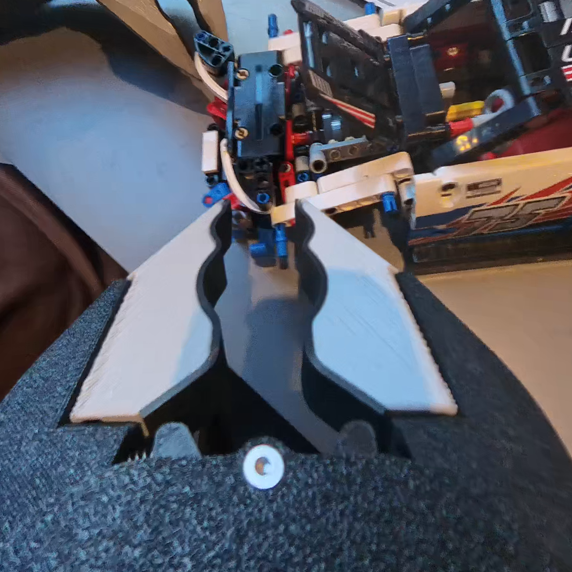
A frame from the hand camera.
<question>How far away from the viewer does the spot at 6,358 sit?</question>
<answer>approximately 172 mm</answer>
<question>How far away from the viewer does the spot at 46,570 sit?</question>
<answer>approximately 45 mm</answer>
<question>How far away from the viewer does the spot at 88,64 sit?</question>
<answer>approximately 244 mm</answer>
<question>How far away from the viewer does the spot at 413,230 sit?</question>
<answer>approximately 152 mm</answer>
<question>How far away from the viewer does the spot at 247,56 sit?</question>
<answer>approximately 158 mm</answer>
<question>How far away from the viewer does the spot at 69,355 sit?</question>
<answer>approximately 73 mm</answer>
